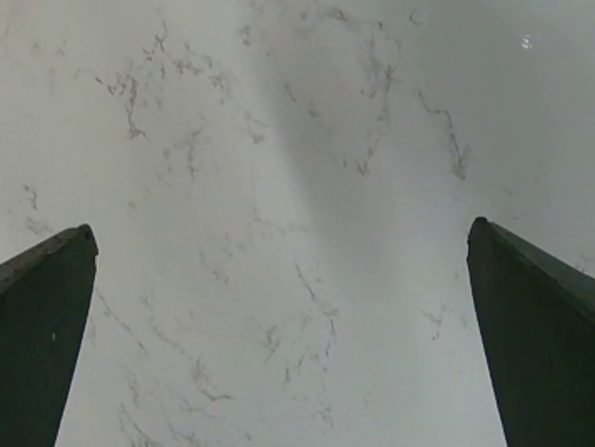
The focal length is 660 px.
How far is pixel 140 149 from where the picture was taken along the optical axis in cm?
25.1

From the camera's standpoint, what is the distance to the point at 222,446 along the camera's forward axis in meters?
0.276

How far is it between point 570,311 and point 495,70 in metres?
0.104

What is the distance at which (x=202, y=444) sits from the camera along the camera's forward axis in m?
0.281

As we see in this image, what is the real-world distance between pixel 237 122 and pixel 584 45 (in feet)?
0.372

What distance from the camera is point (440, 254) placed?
0.681ft

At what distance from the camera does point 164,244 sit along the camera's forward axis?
25.9 cm

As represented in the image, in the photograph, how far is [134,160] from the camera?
0.254m

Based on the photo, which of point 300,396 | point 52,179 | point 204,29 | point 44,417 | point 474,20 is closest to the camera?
point 44,417

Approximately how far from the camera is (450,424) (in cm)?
22.4

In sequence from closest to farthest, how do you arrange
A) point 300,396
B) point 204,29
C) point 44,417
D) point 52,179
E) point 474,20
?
point 44,417 < point 474,20 < point 204,29 < point 300,396 < point 52,179

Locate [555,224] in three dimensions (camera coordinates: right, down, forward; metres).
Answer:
(0.074, 0.000, 0.189)

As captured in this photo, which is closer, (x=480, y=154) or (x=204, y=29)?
(x=480, y=154)

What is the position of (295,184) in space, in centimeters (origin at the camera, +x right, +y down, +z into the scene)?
(-0.1, -1.4, 22.4)

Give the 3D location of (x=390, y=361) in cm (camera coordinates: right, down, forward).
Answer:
(3.1, 4.6, 22.7)

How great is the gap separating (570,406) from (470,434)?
130mm

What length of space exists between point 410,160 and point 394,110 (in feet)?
0.054

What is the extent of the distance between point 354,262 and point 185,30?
0.100 meters

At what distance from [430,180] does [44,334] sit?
12.4 cm

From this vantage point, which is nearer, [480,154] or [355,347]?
[480,154]

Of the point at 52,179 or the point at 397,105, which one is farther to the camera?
the point at 52,179

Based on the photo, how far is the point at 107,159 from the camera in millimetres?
260

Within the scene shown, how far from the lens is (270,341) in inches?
9.78
